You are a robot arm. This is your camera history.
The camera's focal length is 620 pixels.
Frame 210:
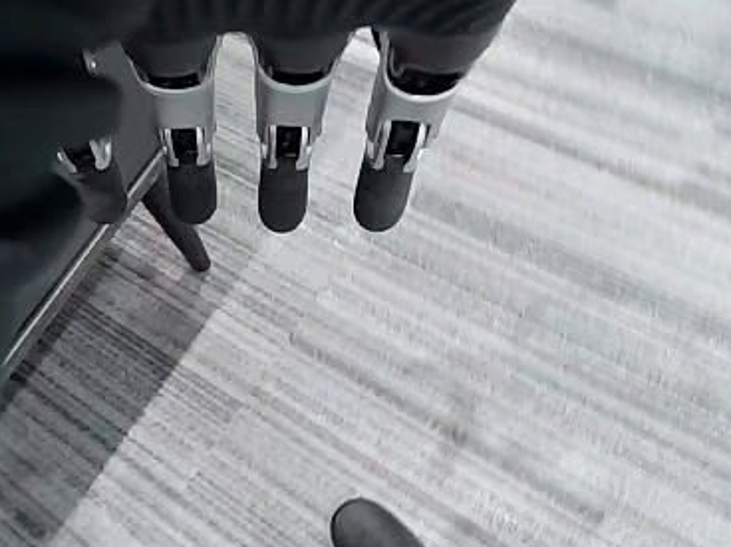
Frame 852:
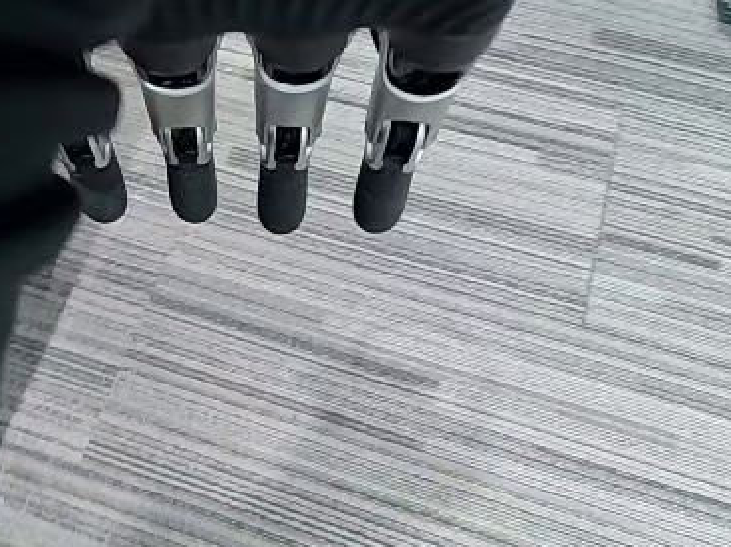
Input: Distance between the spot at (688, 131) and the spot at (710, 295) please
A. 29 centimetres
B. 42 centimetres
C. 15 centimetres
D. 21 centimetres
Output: D
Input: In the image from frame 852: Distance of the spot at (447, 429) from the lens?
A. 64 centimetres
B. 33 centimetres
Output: A
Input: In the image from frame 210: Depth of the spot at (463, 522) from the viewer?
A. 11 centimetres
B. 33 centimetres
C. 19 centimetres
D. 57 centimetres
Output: D
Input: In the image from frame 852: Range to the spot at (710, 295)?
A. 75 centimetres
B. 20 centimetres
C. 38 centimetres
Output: A
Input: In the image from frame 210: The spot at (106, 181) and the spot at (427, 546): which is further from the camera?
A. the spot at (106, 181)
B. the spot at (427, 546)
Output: B
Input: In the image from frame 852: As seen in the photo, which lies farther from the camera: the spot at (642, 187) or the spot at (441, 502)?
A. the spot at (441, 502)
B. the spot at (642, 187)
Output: B
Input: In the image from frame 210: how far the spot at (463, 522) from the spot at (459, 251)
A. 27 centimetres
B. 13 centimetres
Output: A
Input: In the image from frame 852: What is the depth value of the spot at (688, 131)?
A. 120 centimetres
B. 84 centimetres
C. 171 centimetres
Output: B
